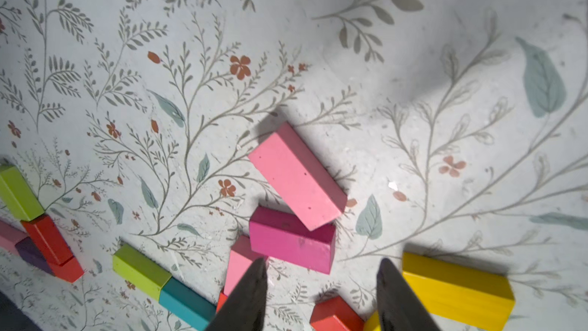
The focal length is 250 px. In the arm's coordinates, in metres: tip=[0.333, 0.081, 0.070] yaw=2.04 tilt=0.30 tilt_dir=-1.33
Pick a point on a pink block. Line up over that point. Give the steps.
Pink block: pixel (284, 159)
Spot straight below the gripper: (357, 176)
Error right in the image: about -0.040 m
Error up in the image: about 0.012 m
Image right, in the arm's axes = (cos(yaw), sin(yaw)) = (cos(2.04), sin(2.04)) = (-0.452, 0.892)
Image up, in the arm's axes = (-sin(yaw), cos(yaw)) = (-0.892, -0.452)
Move = error right * image right + error up * image up = -0.040 * (-0.452, 0.892) + 0.012 * (-0.892, -0.452) = (0.007, -0.041) m
Goal = tip + move = (0.333, 0.081) + (0.007, -0.041) = (0.340, 0.040) m
Length of the move = sqrt(0.007^2 + (-0.041)^2) = 0.042 m
Lined up before moving (within 0.02 m)? 0.042 >= 0.02, so no
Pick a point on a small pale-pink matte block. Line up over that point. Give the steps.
Small pale-pink matte block: pixel (242, 255)
Spot straight below the gripper: (357, 176)
Error right in the image: about -0.083 m
Error up in the image: about -0.076 m
Image right, in the arm's axes = (cos(yaw), sin(yaw)) = (cos(2.04), sin(2.04)) = (-0.452, 0.892)
Image up, in the arm's axes = (-sin(yaw), cos(yaw)) = (-0.892, -0.452)
Move = error right * image right + error up * image up = -0.083 * (-0.452, 0.892) + (-0.076) * (-0.892, -0.452) = (0.105, -0.040) m
Goal = tip + move = (0.333, 0.081) + (0.105, -0.040) = (0.438, 0.041) m
Length of the move = sqrt(0.105^2 + (-0.040)^2) = 0.112 m
Lined up before moving (within 0.02 m)? 0.112 >= 0.02, so no
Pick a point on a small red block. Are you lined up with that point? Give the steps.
Small red block: pixel (336, 322)
Spot straight below the gripper: (357, 176)
Error right in the image: about -0.007 m
Error up in the image: about -0.118 m
Image right, in the arm's axes = (cos(yaw), sin(yaw)) = (cos(2.04), sin(2.04)) = (-0.452, 0.892)
Image up, in the arm's axes = (-sin(yaw), cos(yaw)) = (-0.892, -0.452)
Move = error right * image right + error up * image up = -0.007 * (-0.452, 0.892) + (-0.118) * (-0.892, -0.452) = (0.108, 0.047) m
Goal = tip + move = (0.333, 0.081) + (0.108, 0.047) = (0.441, 0.128) m
Length of the move = sqrt(0.108^2 + 0.047^2) = 0.118 m
Lined up (within 0.02 m)? 0.118 >= 0.02, so no
